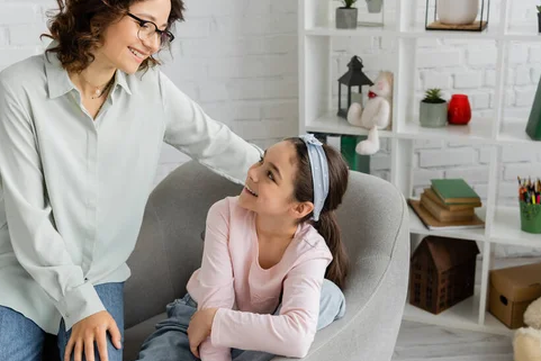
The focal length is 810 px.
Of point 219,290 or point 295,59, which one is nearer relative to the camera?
point 219,290

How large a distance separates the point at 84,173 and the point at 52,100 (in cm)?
17

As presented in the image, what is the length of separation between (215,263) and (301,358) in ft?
0.91

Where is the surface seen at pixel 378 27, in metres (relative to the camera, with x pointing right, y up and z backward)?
(0.33, 0.47, -2.49)

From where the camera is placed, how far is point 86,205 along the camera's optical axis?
1705 millimetres

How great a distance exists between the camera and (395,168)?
253 centimetres

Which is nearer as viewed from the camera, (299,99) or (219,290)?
(219,290)

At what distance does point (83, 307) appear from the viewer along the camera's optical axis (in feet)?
5.12

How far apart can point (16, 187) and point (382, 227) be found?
2.56ft

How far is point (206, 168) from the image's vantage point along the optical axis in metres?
2.03

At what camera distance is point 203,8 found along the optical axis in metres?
2.70

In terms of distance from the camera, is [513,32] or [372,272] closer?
[372,272]

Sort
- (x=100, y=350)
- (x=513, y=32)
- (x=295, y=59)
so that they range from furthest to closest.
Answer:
(x=295, y=59) > (x=513, y=32) > (x=100, y=350)

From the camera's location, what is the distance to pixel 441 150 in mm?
2946

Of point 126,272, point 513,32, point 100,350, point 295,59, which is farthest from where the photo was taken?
point 295,59

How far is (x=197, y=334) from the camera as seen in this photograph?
5.08 ft

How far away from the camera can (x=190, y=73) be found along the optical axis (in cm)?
278

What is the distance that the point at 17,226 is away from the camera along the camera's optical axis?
1.62 metres

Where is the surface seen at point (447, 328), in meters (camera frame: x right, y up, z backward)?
(0.57, -0.48, -2.61)

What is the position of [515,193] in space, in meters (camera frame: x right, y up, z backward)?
(0.91, -0.05, -3.00)

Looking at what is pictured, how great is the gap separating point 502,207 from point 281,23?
979 mm

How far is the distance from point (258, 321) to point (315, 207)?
26 centimetres

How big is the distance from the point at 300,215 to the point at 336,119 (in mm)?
1061
